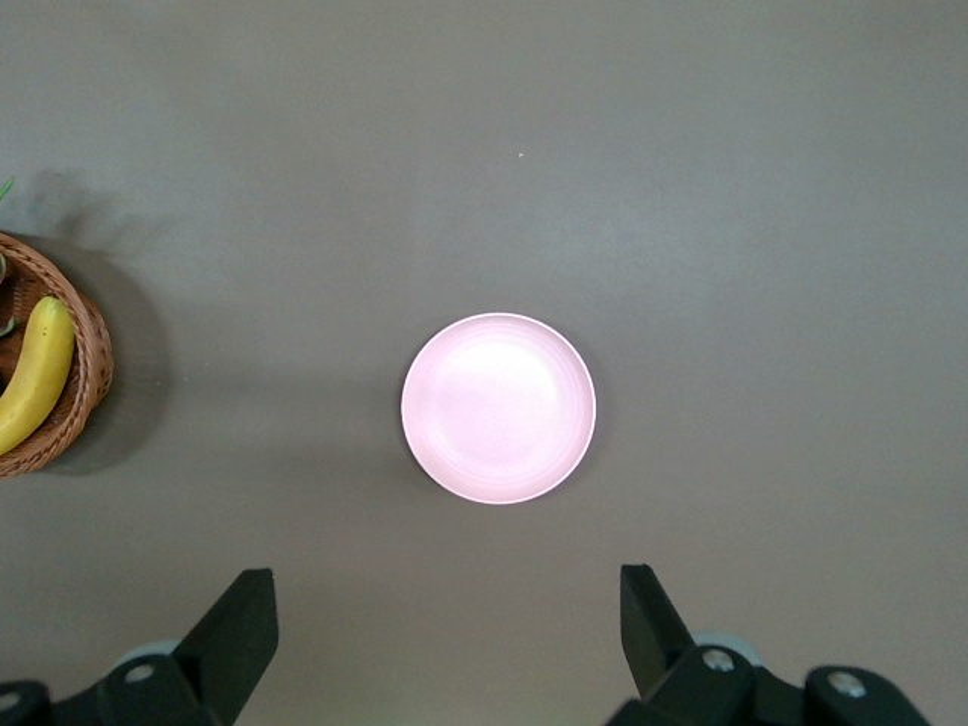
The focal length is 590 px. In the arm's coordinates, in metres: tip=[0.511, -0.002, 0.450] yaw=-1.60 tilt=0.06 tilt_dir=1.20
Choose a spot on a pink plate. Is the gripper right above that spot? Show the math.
Pink plate: pixel (499, 392)
Going straight down, the gripper lands at: (497, 382)
Error right in the image ≈ 0.003 m
Error up in the image ≈ -0.011 m
Image right, in the arm's axes = (cos(yaw), sin(yaw)) = (cos(-1.60), sin(-1.60)) = (-0.029, -1.000)
Image up, in the arm's axes = (-sin(yaw), cos(yaw)) = (1.000, -0.029)
Move = error right × image right + error up × image up = 0.003 × (-0.029, -1.000) + (-0.011) × (1.000, -0.029) = (-0.011, -0.003) m
Target = tip + move = (0.511, -0.002) + (-0.011, -0.003) = (0.500, -0.005) m
Length of the move = √((-0.011)² + (-0.003)²) = 0.011 m
Lined up (within 0.02 m)? 0.011 < 0.02, so yes
